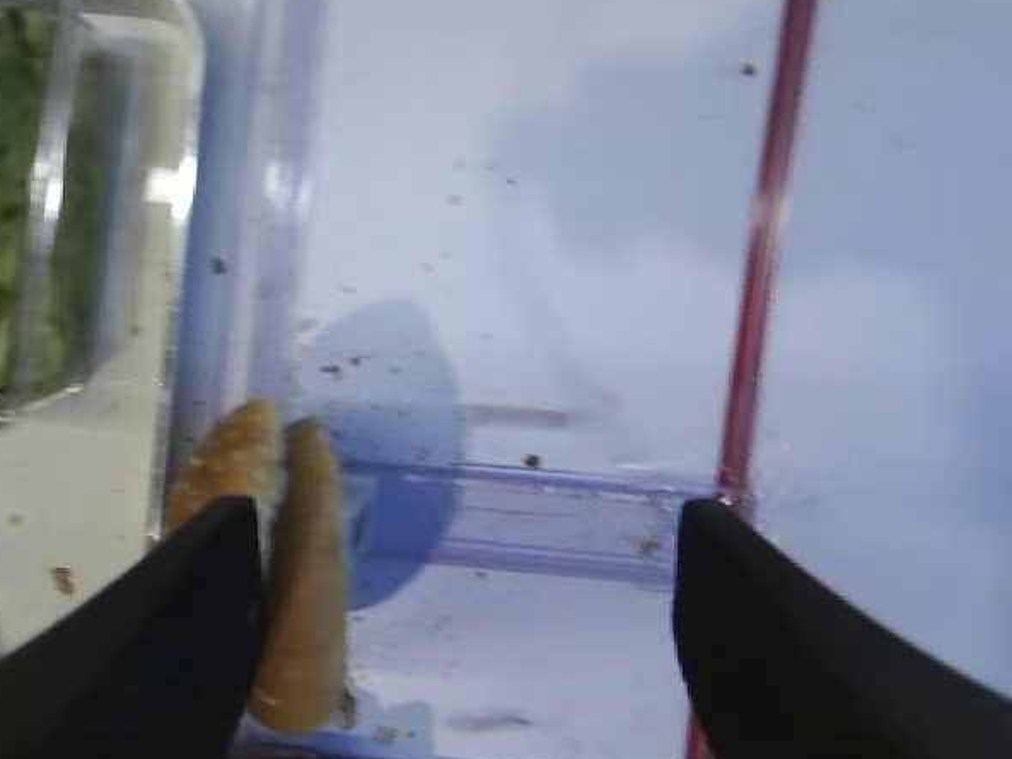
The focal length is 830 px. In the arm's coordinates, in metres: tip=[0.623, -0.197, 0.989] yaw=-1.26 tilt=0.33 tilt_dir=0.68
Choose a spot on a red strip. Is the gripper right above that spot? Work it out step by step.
Red strip: pixel (797, 21)
Going straight down, the gripper lands at: (525, 391)
Gap right in the picture ≈ 0.089 m
Gap up in the picture ≈ 0.126 m
Picture right, in the arm's axes = (cos(yaw), sin(yaw)) = (cos(-1.26), sin(-1.26)) = (0.306, -0.952)
Picture up, in the arm's axes = (-sin(yaw), cos(yaw)) = (0.952, 0.306)
Move = gap right · picture right + gap up · picture up = 0.089 · (0.306, -0.952) + 0.126 · (0.952, 0.306) = (0.147, -0.046) m
Target = tip + move = (0.623, -0.197) + (0.147, -0.046) = (0.770, -0.243) m
Length of the move = √(0.147² + (-0.046)²) = 0.154 m
Lined up (within 0.02 m)? 0.154 ≥ 0.02, so no
